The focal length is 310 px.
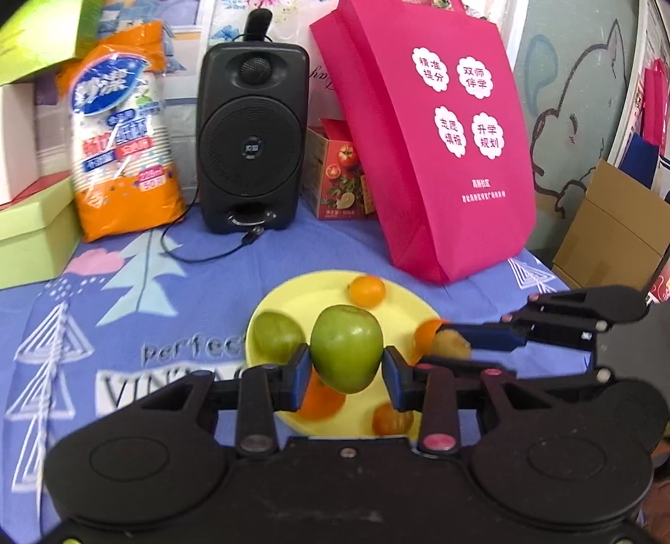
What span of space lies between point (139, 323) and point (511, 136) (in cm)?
55.5

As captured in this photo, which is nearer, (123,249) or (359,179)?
(123,249)

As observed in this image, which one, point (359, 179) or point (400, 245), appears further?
point (359, 179)

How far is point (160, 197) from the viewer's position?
325 millimetres

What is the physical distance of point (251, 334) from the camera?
235mm

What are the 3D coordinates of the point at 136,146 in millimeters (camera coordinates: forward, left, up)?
(283, 247, 154)

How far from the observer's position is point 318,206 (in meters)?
0.41

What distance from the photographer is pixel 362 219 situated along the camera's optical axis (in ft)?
1.45

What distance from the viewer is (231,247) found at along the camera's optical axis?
1.129 feet

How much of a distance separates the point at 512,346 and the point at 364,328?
0.10 m

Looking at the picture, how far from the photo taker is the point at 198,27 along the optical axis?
279 millimetres

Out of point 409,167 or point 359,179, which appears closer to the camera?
point 409,167

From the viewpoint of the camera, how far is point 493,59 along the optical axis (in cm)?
37.8

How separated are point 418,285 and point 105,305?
0.34 m

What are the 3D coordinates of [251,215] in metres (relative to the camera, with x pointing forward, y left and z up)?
(0.370, 0.117, 0.076)

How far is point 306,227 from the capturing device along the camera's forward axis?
1.317 ft

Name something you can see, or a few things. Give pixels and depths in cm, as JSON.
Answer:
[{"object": "yellow plate", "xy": [401, 301], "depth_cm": 31.5}, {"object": "black speaker", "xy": [251, 138], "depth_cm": 30.5}, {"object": "green apple", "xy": [347, 348], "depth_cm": 13.5}, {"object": "pink bag", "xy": [440, 138], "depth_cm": 34.1}, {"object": "tomato carton", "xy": [339, 184], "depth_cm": 39.7}, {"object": "blue cloth", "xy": [125, 317], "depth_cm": 23.2}]
